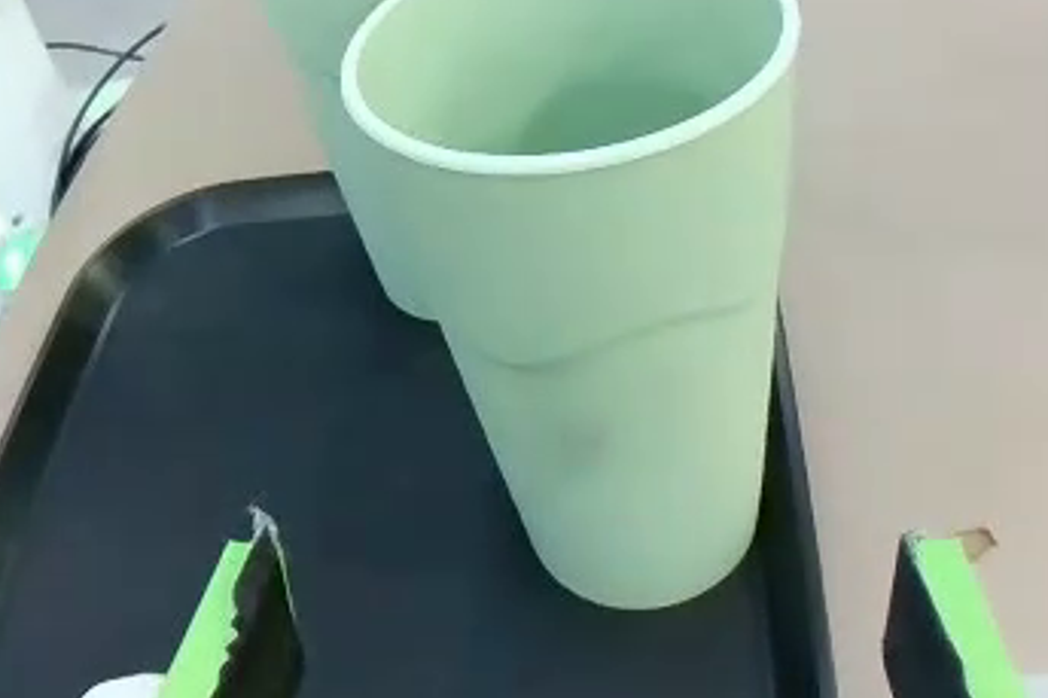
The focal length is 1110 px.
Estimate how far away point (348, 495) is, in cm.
32.8
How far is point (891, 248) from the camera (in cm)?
37.8
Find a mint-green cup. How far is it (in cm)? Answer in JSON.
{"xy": [571, 99], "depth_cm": 25.2}
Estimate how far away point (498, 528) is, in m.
0.311
